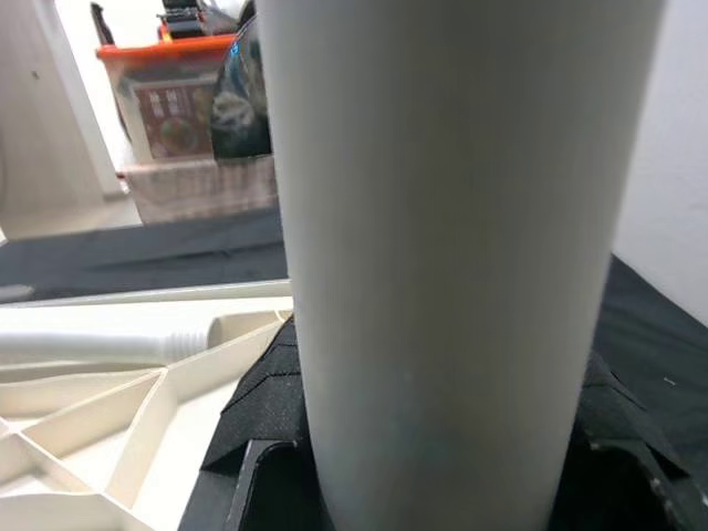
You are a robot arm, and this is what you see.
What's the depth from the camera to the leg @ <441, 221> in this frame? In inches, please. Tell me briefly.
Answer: From the lens, the leg @ <441, 221> is about 1.7 in away.
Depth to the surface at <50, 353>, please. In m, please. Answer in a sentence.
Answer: In camera coordinates, the surface at <50, 353> has a depth of 0.310 m.
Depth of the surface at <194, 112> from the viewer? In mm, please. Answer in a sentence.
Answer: From where the picture was taken, the surface at <194, 112> is about 1002 mm away.
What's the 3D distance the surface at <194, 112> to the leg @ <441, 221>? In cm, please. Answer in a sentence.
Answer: The Euclidean distance from the surface at <194, 112> to the leg @ <441, 221> measures 107.5 cm.
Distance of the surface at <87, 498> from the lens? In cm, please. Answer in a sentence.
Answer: Measured from the camera, the surface at <87, 498> is 22.4 cm away.
